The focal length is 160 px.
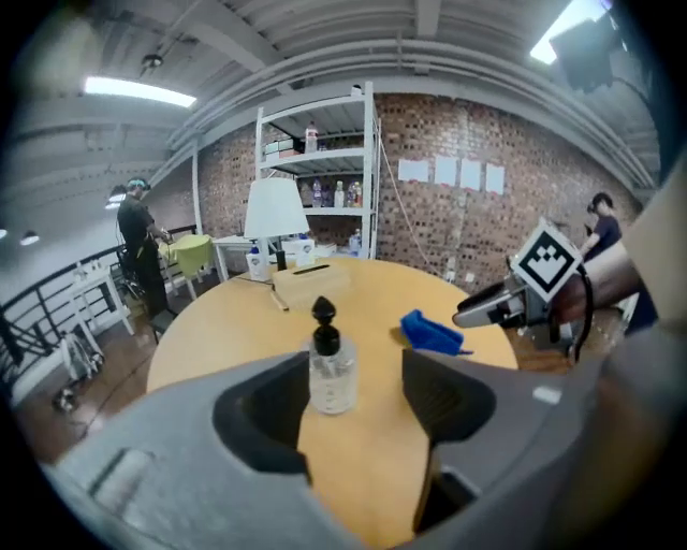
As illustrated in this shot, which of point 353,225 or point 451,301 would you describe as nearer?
point 451,301

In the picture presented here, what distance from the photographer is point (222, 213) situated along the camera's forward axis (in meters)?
2.159

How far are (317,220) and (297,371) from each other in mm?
1903

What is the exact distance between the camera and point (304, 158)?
103.2 centimetres

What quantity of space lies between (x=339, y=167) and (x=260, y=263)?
1.313 m

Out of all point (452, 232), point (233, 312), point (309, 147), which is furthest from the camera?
point (452, 232)

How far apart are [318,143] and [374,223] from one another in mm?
1114

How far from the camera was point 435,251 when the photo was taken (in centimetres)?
160.5

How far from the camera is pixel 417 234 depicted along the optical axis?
160.1 cm

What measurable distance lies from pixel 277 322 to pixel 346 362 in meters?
0.294

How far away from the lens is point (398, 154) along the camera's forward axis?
1.373 meters

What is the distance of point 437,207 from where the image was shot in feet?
4.775

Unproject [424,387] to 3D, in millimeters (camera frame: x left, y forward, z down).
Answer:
(-37, 68, 58)

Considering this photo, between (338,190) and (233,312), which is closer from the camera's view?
(233,312)

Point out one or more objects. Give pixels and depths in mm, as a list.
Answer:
- dispenser (331,371): 148 mm

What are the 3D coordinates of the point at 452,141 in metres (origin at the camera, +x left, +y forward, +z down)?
(-1.005, 1.180, -1.308)

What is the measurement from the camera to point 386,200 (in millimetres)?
1565

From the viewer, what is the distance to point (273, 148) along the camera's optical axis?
1.086 meters
